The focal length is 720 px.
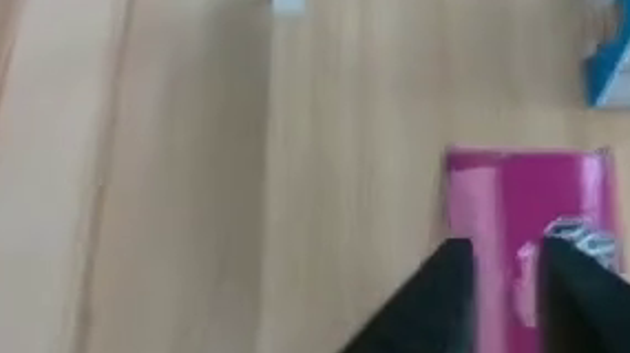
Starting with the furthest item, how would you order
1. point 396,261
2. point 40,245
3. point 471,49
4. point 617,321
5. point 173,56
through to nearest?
point 173,56 > point 40,245 > point 471,49 > point 396,261 > point 617,321

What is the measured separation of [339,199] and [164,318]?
97 millimetres

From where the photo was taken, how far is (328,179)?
302 mm

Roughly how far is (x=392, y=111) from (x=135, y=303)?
0.14 meters

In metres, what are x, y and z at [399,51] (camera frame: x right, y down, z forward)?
(0.038, -0.056, 0.323)

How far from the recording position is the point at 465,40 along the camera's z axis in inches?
12.67

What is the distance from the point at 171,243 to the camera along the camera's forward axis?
1.137 ft

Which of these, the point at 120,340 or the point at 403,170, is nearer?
the point at 403,170

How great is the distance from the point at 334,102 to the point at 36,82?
0.16 meters

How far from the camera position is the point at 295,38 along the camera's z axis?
0.33 m

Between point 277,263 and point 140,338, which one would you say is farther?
point 140,338

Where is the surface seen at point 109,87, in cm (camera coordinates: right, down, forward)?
(-10.0, -4.5, 38.2)

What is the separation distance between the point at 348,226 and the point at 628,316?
221 mm

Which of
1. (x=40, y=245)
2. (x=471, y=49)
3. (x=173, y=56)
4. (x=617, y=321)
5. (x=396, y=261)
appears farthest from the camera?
(x=173, y=56)

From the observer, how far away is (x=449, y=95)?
311mm

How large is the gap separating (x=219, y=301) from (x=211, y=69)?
120mm

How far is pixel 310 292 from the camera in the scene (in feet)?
0.93

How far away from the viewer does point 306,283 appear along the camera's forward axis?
286mm

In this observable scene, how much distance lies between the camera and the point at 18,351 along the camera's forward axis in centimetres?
33.4

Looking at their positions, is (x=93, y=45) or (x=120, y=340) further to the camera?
(x=93, y=45)

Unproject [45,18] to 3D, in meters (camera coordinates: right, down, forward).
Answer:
(-0.137, -0.082, 0.402)

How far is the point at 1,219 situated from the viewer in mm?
359

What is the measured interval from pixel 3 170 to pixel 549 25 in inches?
10.42
